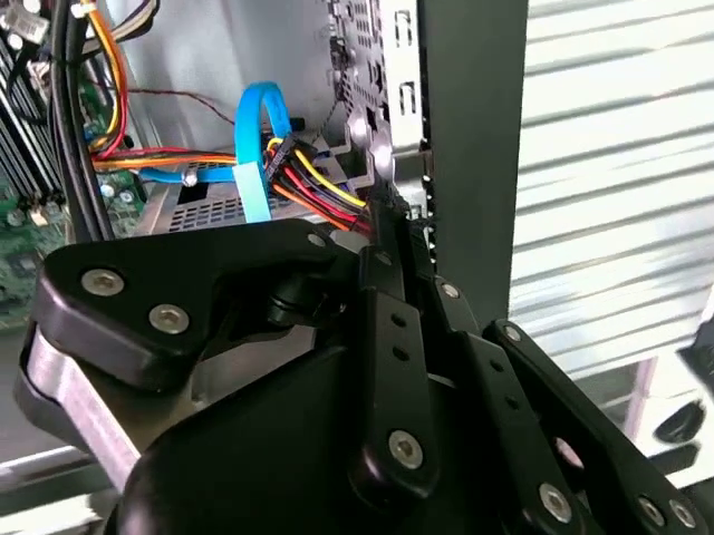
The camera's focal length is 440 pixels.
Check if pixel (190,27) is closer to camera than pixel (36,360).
No

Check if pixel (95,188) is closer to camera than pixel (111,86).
Yes

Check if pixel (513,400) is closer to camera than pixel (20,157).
Yes

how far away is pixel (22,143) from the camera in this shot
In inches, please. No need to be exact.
10 inches

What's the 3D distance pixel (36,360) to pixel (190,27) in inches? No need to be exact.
10 inches

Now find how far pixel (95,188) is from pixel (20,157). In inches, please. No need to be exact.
3 inches

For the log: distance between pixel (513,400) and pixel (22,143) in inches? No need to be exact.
12 inches

